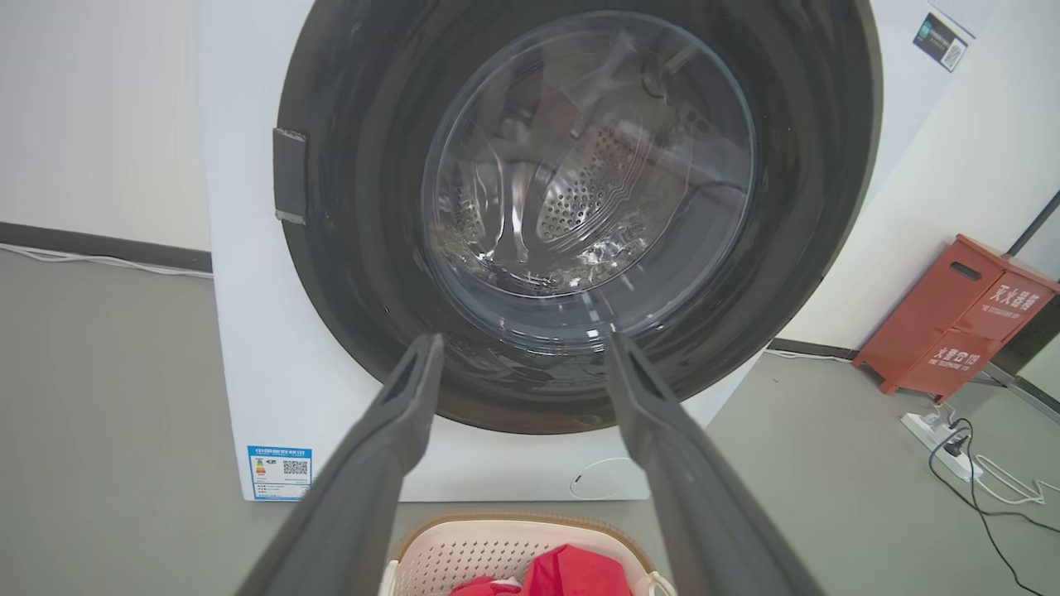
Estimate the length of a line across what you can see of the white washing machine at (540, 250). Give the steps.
Real size ~ 52.9 cm
Edges: (213, 250), (837, 250)
Apparent size = 837 - 213 = 624 px
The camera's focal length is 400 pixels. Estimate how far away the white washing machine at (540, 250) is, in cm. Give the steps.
Depth = focal length * real size / apparent size = 400 * 52.9 / 624 = 33.9 cm
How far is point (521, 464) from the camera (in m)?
0.523
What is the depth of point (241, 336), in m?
0.335
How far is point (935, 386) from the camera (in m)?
1.035
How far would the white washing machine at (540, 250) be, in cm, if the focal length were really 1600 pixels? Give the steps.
Depth = focal length * real size / apparent size = 1600 * 52.9 / 624 = 135.6 cm
